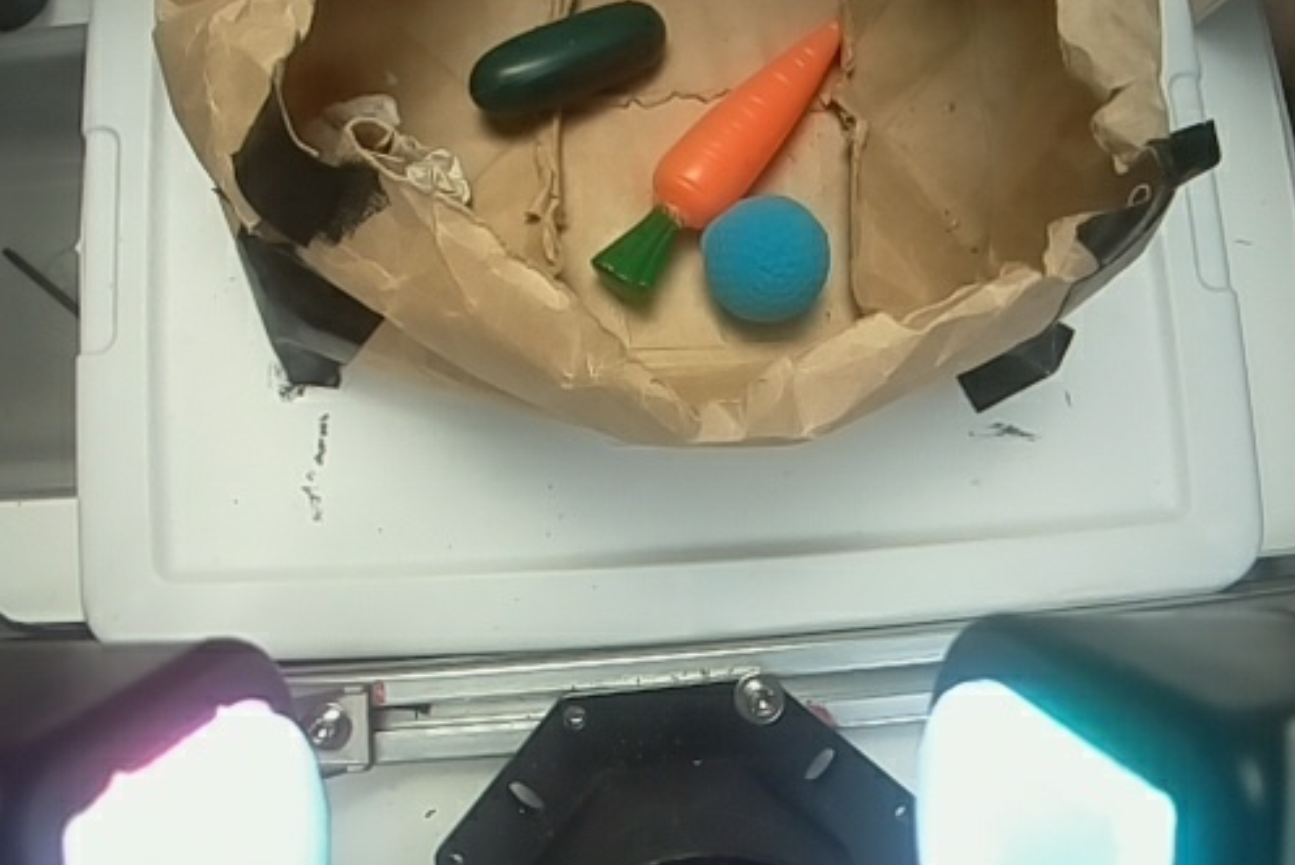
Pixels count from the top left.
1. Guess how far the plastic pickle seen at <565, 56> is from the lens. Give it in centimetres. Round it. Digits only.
28
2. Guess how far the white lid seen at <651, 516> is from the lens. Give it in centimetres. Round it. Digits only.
29
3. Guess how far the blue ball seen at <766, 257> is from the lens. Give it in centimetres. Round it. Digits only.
27
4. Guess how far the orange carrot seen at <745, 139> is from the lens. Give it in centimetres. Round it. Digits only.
28
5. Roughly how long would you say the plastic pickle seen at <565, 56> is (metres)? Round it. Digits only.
0.07
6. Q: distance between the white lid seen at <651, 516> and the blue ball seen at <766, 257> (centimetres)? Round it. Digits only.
9
